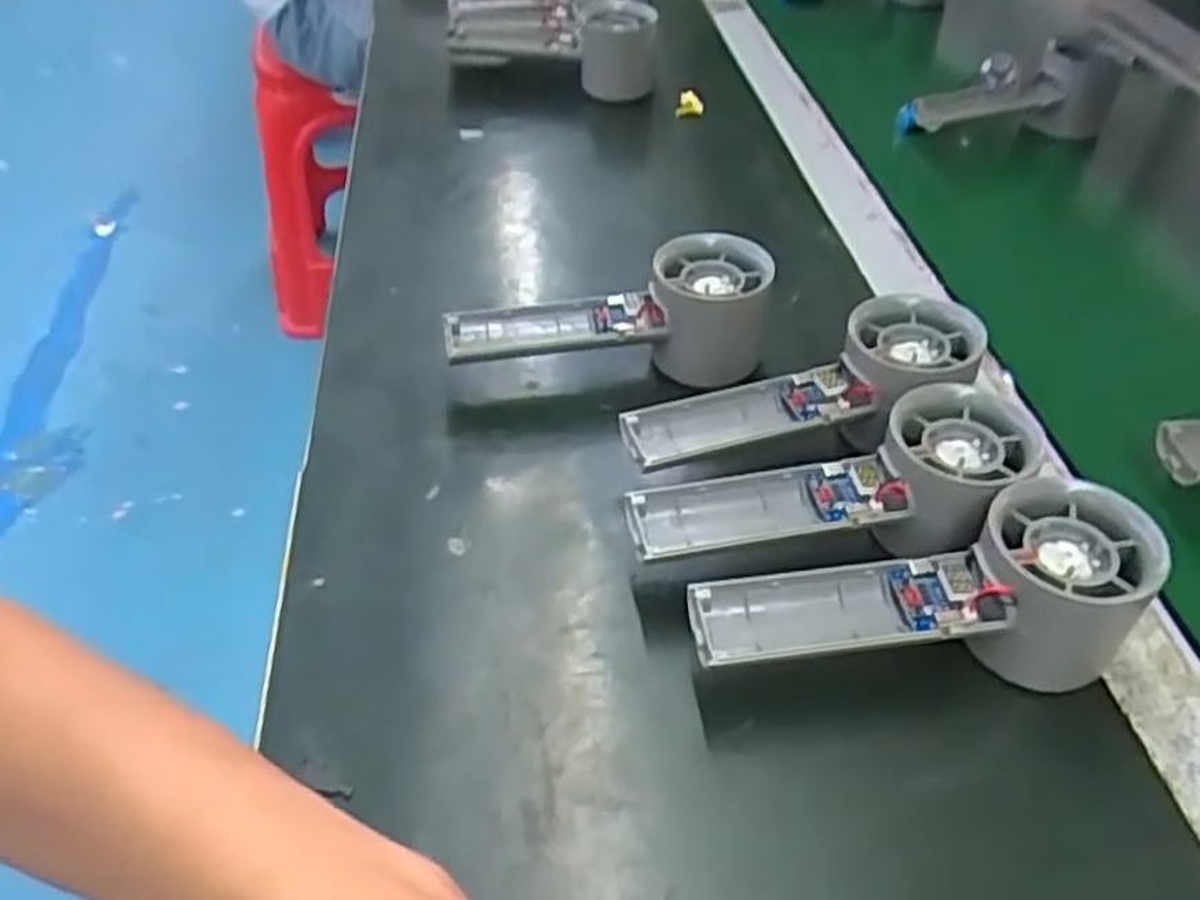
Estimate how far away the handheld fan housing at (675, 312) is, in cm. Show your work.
Opposite edges: (445, 314), (762, 345)
Actual span: about 16.0 cm
Span in pixels = sqrt((762 - 445)^2 + (345 - 314)^2) = 319 px
Focal length: about 940 px
Depth = focal length * actual span / span in pixels = 940 * 16.0 / 319 = 47.1 cm
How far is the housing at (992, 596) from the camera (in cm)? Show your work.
Opposite edges: (686, 587), (1138, 620)
Actual span: about 16.3 cm
Span in pixels = sqrt((1138 - 686)^2 + (620 - 587)^2) = 453 px
Depth = focal length * actual span / span in pixels = 940 * 16.3 / 453 = 33.8 cm
